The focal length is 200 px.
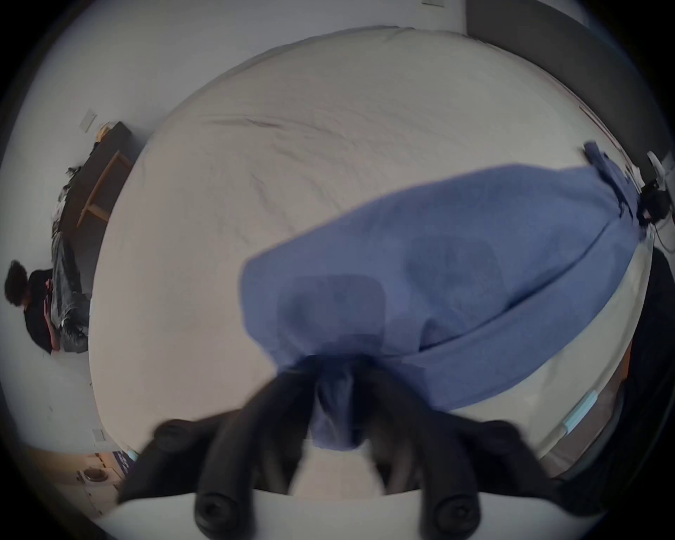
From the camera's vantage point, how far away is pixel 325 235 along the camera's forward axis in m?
0.138

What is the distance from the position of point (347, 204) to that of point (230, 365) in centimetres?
15.8

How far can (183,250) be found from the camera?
0.179 metres

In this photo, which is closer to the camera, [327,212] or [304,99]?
[327,212]

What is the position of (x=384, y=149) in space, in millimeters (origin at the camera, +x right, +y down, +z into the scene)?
(44, -114, 162)

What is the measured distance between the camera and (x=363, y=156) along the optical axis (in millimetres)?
163

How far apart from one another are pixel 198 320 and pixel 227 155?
214 millimetres

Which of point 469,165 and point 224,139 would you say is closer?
point 469,165

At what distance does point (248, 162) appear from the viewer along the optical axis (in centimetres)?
19.7

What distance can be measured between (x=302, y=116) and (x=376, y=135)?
0.370 ft

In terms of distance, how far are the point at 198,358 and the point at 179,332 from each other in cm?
3.8

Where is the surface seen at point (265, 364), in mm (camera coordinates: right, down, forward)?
(-52, 67, 127)

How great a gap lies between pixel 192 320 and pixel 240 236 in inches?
3.59

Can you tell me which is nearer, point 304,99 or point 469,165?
point 469,165

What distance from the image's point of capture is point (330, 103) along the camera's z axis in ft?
0.680

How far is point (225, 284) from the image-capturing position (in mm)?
153

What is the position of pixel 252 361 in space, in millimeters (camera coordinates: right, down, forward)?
(-62, 67, 129)

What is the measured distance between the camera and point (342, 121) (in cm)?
18.8

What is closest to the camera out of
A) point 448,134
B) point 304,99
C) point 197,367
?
point 197,367

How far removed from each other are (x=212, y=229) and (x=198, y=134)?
12.09 inches

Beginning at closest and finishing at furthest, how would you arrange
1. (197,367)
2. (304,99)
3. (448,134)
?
(197,367) → (448,134) → (304,99)

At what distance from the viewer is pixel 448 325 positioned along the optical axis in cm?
10.6

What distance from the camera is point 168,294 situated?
0.167 m
